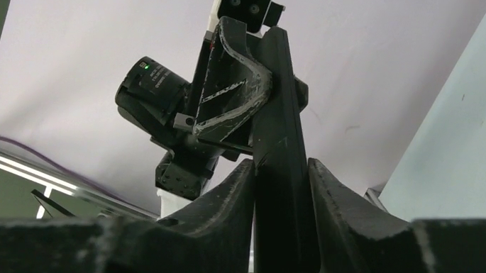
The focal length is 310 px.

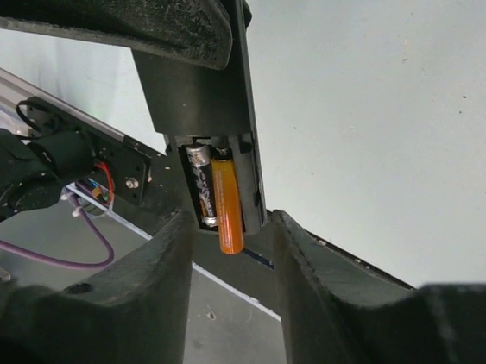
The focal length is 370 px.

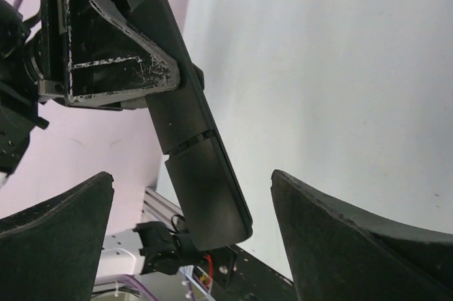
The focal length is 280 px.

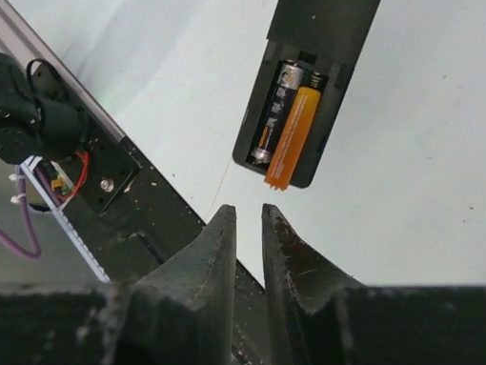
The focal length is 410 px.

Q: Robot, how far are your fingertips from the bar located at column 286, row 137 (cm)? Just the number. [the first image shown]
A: 2.0
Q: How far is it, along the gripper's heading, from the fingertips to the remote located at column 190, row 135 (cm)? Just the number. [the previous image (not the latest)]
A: 2.2
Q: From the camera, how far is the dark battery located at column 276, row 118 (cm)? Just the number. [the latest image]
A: 17.4
